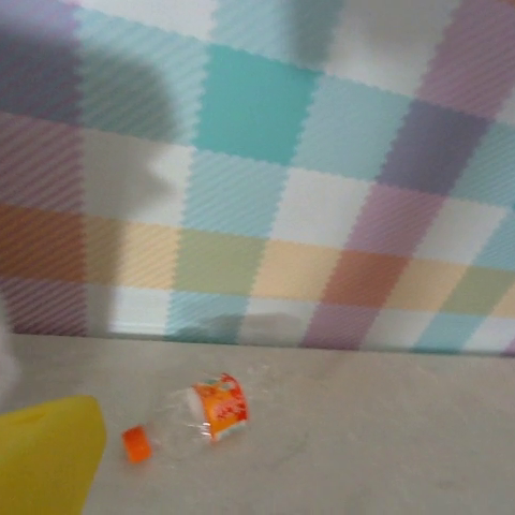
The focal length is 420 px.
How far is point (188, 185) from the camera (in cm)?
38.3
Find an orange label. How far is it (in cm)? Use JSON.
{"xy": [222, 397], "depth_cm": 41.1}
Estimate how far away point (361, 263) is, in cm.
49.1
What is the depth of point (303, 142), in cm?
37.5
